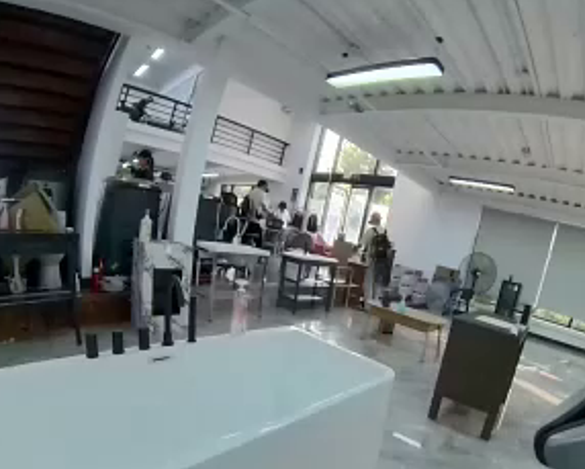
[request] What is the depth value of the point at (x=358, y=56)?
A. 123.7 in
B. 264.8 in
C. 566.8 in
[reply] A
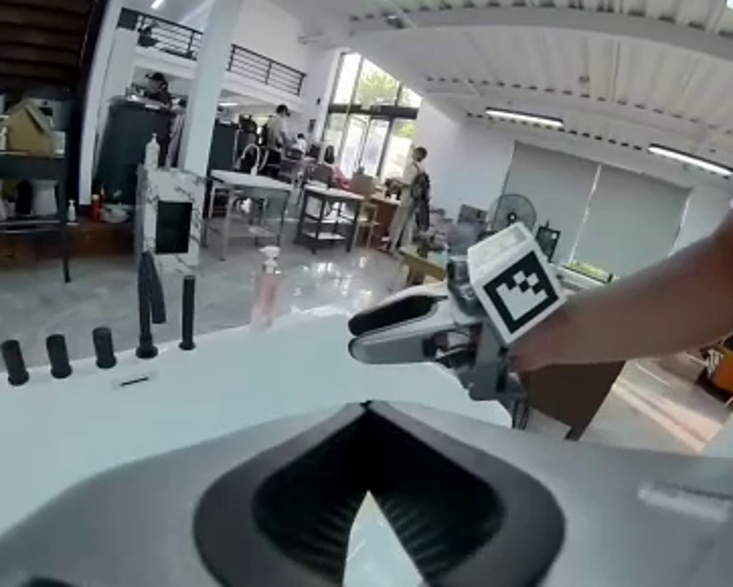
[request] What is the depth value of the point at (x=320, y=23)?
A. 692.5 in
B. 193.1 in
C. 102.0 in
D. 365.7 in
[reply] C
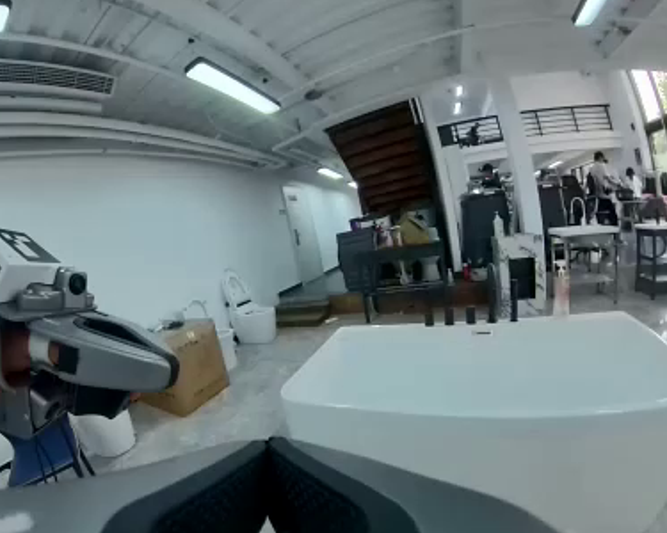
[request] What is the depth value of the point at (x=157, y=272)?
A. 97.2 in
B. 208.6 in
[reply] A
